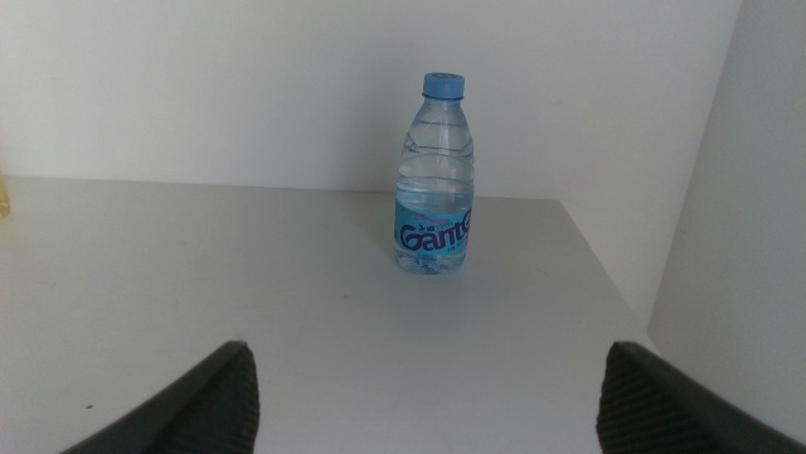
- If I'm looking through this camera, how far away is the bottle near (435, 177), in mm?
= 472
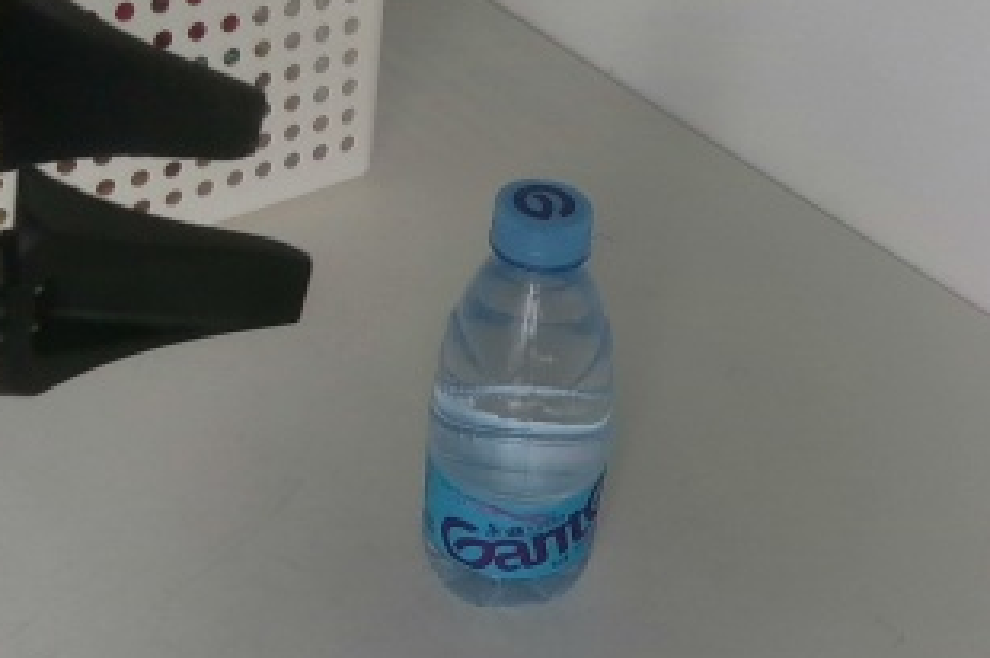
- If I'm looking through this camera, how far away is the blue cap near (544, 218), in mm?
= 444
